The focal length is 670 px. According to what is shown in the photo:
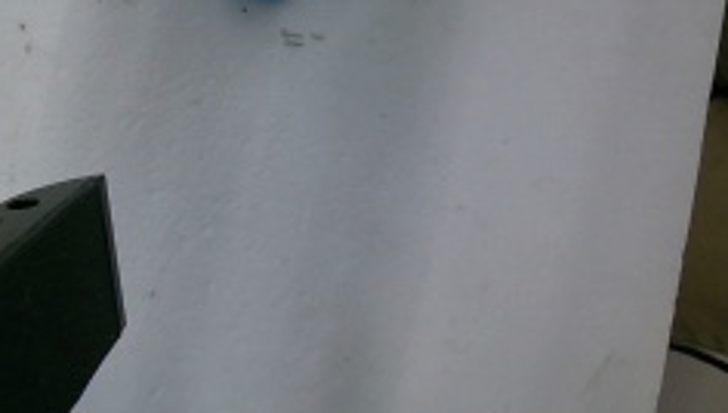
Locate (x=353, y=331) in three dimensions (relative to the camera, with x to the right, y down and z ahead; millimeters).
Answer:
(-4, 48, 260)

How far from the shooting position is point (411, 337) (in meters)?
0.260

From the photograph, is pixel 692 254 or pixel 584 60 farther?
pixel 692 254

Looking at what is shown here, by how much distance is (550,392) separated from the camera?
26.1cm

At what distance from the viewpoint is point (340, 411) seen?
262mm

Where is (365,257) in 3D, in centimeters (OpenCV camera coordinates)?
(0.1, 1.9, 25.9)

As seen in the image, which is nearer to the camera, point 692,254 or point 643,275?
point 643,275

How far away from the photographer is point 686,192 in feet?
0.844

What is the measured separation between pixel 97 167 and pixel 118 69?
39 mm

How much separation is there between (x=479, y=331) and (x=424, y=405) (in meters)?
0.036

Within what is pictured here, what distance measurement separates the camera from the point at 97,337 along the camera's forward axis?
0.304ft

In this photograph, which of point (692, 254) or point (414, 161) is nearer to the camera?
point (414, 161)

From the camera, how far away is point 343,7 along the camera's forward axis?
9.99 inches

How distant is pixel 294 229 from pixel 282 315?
0.110 feet

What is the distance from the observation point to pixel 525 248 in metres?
0.258

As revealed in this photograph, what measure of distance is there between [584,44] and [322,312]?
0.145 metres

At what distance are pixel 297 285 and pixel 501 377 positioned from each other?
0.284 feet

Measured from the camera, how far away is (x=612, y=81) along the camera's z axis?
0.255 metres

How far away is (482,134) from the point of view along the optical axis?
0.256 meters

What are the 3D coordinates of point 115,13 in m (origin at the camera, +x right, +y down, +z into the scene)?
(-0.095, -0.074, 0.254)

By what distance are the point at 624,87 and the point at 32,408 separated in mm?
236
